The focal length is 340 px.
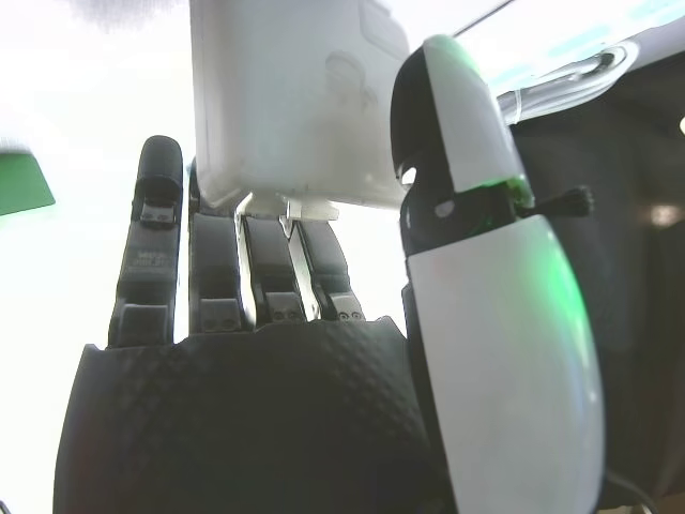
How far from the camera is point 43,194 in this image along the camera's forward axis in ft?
0.64

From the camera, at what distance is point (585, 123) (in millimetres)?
527
